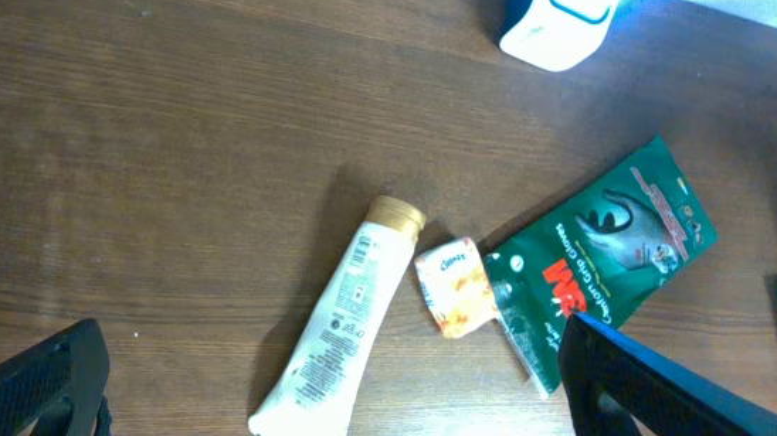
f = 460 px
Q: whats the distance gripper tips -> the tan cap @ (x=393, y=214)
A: 27.9 cm
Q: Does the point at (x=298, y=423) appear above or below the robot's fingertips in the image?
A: below
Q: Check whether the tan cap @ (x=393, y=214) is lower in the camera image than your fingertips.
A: no
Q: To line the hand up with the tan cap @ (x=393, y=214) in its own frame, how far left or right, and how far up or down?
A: right: 4.7 cm / down: 11.4 cm
